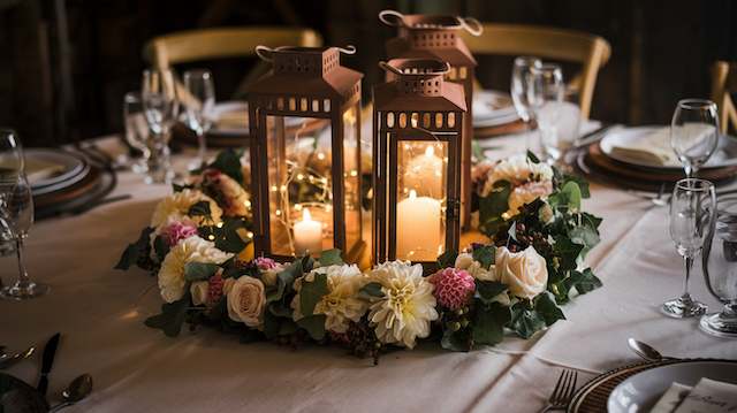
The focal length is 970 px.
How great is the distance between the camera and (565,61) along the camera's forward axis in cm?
375

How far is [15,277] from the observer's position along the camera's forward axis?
161 centimetres

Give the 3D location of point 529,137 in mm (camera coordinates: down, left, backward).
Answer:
(-159, -369, -2240)

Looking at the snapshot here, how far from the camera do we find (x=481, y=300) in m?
1.32

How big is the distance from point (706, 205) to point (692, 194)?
23 mm

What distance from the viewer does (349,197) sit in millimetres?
1666

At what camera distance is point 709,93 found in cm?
330

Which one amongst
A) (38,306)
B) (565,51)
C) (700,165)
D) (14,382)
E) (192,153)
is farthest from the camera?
(565,51)

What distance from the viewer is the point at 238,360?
1301 millimetres

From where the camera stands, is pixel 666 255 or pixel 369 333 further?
pixel 666 255

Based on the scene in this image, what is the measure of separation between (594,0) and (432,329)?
7.97ft

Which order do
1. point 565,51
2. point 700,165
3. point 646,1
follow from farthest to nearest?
point 646,1
point 565,51
point 700,165

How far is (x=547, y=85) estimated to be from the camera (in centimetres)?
202

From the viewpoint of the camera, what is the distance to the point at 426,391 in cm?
121

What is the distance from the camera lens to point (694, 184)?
135 centimetres

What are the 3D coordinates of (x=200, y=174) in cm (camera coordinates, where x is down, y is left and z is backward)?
(-6, 32, -183)

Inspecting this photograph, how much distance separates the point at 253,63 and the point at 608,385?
3607 millimetres

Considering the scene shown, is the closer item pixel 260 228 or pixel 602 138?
pixel 260 228

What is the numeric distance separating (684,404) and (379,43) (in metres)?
3.03

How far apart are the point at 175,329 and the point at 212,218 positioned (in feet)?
1.13

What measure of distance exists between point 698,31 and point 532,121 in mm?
1448

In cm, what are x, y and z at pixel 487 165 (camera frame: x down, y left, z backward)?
(-8, -22, -179)

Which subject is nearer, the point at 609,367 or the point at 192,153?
the point at 609,367
